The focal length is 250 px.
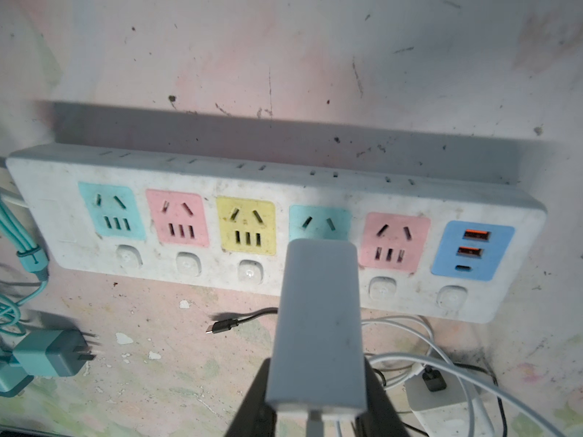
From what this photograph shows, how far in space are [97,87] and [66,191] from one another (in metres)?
0.062

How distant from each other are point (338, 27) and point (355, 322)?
0.431 feet

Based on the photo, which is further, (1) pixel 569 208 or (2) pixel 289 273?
(1) pixel 569 208

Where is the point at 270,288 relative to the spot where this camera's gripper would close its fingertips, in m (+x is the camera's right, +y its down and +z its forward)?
(-0.021, -0.009, 0.072)

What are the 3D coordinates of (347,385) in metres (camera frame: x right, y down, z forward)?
(0.016, 0.045, 0.068)

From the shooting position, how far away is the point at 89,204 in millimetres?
162

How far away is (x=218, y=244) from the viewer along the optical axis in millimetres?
157

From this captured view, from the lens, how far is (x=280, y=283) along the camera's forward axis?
162 mm

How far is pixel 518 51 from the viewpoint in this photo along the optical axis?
0.115 metres

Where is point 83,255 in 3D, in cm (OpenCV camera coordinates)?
(-14.5, 2.5, 18.2)

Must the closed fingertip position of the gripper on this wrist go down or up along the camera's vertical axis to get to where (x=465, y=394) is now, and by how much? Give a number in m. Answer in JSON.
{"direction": "down", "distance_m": 0.079}

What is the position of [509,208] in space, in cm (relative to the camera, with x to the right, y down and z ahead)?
(11.0, -0.5, 11.6)

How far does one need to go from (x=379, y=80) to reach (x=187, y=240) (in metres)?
0.142

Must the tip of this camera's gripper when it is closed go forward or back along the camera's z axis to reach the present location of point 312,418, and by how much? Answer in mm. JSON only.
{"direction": "back", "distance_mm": 26}

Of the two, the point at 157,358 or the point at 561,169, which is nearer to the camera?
the point at 561,169

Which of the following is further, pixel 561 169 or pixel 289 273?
pixel 561 169

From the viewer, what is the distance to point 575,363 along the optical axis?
18.3 centimetres

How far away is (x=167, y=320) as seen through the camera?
24.7 cm

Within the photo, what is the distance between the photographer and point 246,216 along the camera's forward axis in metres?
0.145

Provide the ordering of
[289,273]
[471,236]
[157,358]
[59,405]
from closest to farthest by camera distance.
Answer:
[289,273] < [471,236] < [157,358] < [59,405]

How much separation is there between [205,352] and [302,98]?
0.245 metres

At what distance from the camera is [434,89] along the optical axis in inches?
5.06

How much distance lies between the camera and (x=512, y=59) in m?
0.117

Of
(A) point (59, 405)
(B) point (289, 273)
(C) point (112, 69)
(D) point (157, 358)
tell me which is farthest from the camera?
(A) point (59, 405)

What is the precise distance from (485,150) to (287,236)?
0.123m

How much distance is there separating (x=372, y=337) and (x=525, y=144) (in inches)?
6.68

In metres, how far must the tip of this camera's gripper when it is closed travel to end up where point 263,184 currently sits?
0.085
